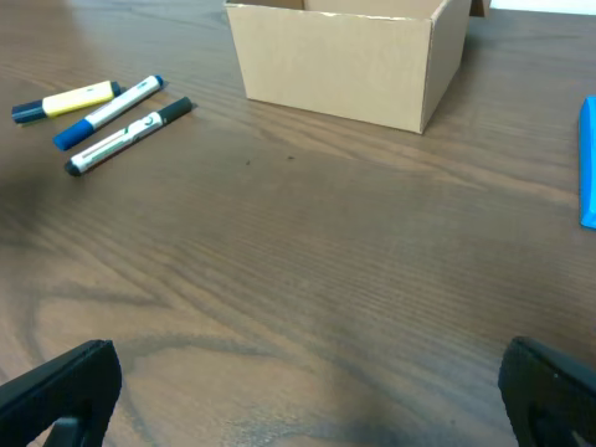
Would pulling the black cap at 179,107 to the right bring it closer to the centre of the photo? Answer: Yes.
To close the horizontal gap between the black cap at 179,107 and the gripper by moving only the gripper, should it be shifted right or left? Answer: Left.
